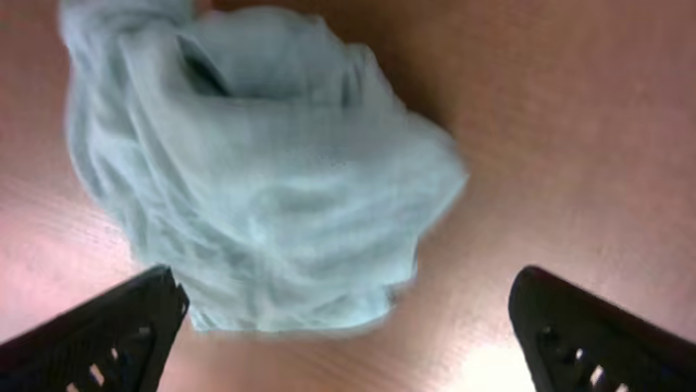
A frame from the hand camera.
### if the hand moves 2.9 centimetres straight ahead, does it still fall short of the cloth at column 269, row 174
Yes.

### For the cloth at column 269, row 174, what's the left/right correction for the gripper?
Left 3.2 centimetres.

